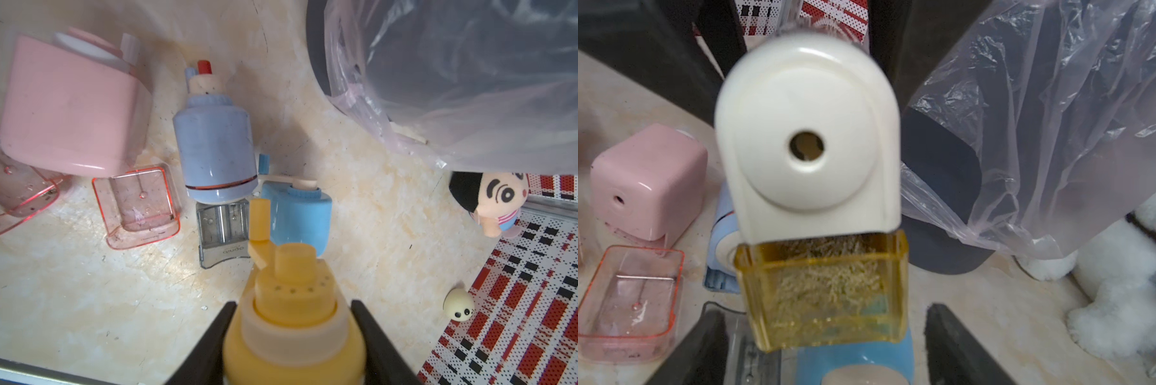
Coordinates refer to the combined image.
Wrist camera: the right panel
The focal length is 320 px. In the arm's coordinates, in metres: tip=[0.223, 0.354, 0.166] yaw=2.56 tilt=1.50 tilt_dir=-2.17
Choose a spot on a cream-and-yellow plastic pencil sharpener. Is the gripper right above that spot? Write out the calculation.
Cream-and-yellow plastic pencil sharpener: pixel (807, 147)
Going straight down, the gripper lands at: (824, 334)
Gap right in the image ≈ -0.020 m
Gap up in the image ≈ 0.011 m
Image right, in the arm's axes = (cos(yaw), sin(yaw)) = (cos(2.56), sin(2.56)) = (-0.836, 0.549)
Image up, in the arm's axes = (-sin(yaw), cos(yaw)) = (-0.549, -0.836)
Move = gap right × image right + gap up × image up = -0.020 × (-0.836, 0.549) + 0.011 × (-0.549, -0.836) = (0.011, -0.020) m
New position = tip + move = (0.223, 0.354) + (0.011, -0.020) = (0.234, 0.334) m
Distance to move = √(0.011² + (-0.020)²) = 0.023 m
Lined up (within 0.02 m)? 0.023 ≥ 0.02, so no
